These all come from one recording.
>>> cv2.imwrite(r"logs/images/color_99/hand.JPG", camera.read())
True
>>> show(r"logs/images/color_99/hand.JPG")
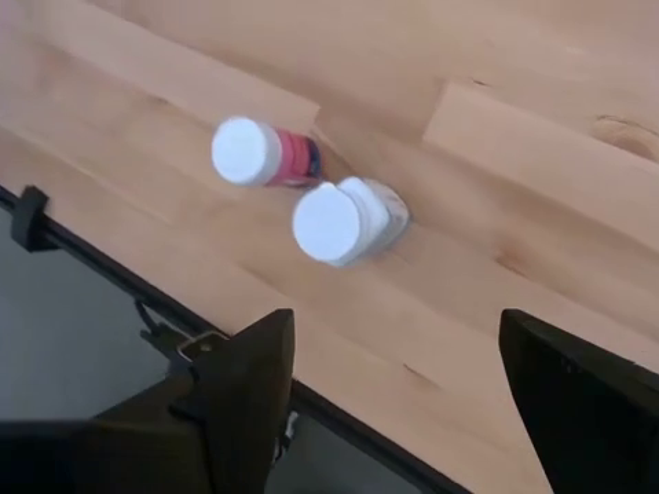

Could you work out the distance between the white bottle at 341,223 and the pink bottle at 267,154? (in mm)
63mm.
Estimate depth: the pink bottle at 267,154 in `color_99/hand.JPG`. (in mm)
258mm.
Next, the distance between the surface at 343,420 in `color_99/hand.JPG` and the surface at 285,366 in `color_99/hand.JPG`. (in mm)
264mm.
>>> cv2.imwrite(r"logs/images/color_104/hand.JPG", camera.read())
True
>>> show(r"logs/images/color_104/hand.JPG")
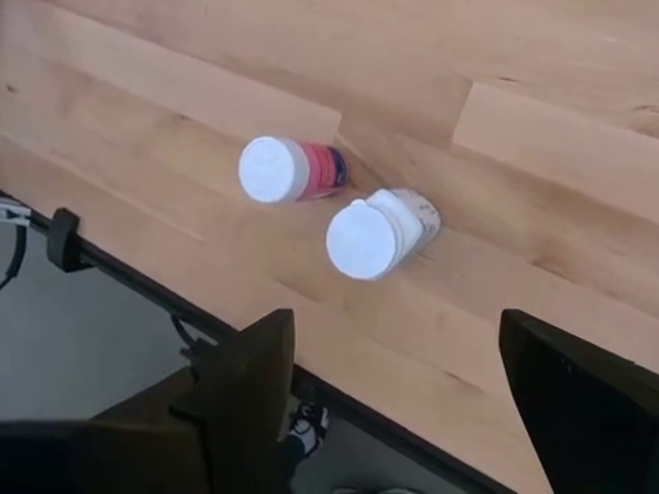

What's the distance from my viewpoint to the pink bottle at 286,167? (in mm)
253mm.
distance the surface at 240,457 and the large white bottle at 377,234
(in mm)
164mm.
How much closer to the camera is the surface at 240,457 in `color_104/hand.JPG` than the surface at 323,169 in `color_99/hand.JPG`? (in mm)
254mm.
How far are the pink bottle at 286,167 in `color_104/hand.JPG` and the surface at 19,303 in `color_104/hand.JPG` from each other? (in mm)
2093mm.
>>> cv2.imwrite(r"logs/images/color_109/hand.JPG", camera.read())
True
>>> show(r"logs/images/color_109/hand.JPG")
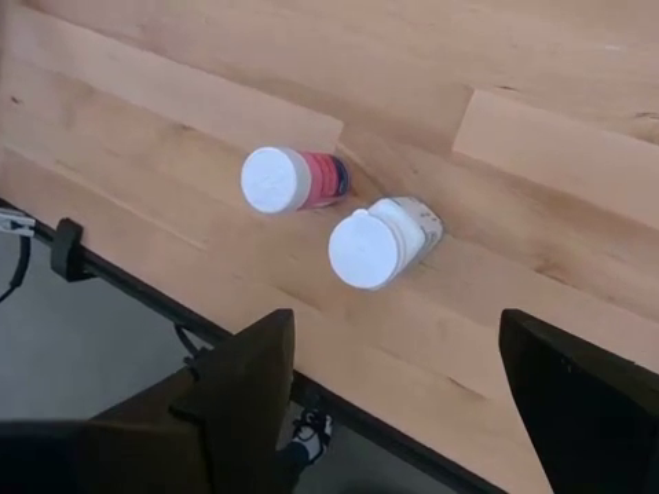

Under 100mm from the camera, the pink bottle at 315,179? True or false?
False.
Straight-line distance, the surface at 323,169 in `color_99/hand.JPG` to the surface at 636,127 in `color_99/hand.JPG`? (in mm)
199mm.
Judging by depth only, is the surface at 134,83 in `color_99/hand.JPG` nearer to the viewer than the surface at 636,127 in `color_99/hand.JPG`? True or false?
False.
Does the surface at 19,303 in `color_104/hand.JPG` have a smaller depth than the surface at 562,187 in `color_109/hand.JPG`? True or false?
False.
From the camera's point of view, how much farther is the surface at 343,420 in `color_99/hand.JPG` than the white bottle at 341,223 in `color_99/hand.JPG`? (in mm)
104mm.
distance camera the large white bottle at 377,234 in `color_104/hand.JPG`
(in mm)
227mm.
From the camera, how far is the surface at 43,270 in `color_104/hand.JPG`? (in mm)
1816mm.
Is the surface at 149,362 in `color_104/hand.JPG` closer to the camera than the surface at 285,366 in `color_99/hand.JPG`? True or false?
False.
